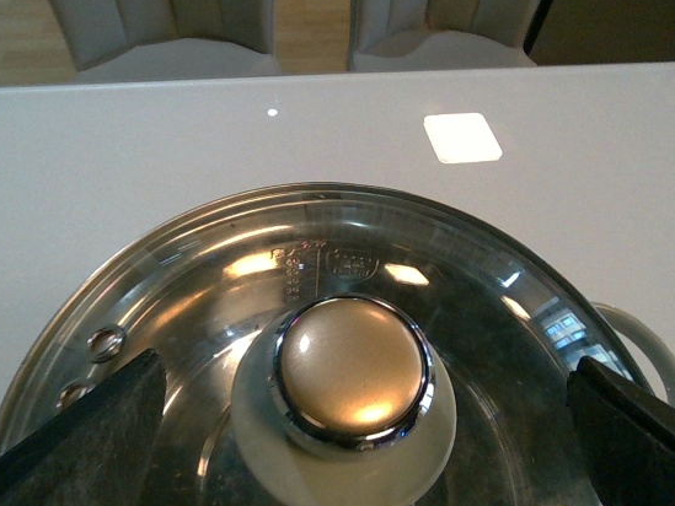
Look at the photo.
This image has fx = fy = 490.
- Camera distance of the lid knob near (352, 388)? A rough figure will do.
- 119 millimetres
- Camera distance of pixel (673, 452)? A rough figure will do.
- 75 millimetres
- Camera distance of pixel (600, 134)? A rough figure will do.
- 551 millimetres
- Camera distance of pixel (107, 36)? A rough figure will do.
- 1082 millimetres
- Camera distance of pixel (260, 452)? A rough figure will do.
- 133 millimetres
